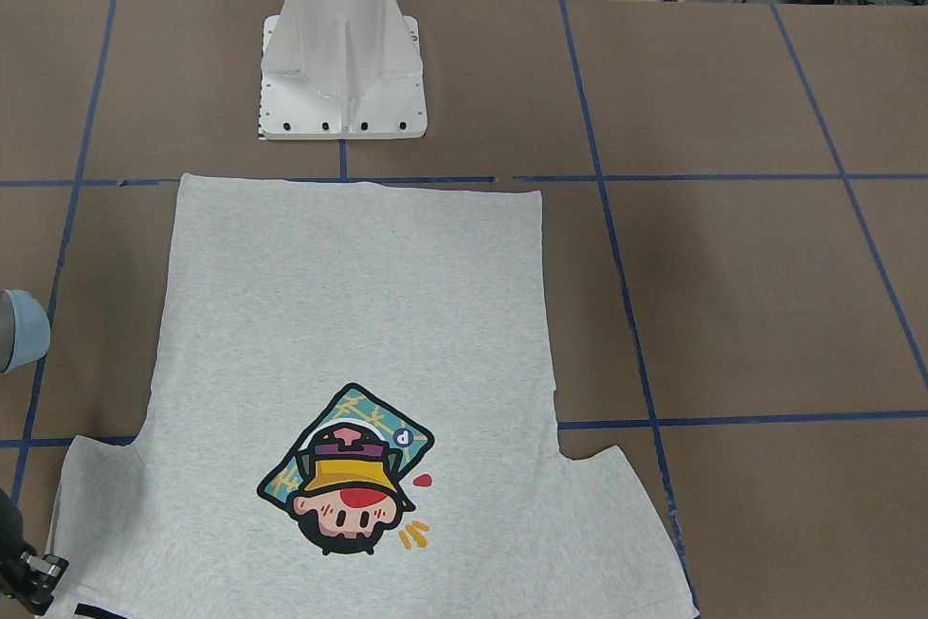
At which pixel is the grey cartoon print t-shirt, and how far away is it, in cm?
(347, 462), 81.5 cm
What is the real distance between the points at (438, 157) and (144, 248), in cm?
46.3
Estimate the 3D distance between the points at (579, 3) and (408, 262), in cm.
64.5
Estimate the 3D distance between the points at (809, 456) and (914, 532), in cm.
14.3
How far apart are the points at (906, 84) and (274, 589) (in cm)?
133.5
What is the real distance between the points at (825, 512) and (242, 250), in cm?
83.1
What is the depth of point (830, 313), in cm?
94.0
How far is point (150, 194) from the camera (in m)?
0.972
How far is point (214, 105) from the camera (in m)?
1.058
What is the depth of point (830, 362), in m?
0.911
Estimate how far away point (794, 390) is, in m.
0.886
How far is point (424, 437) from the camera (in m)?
0.825
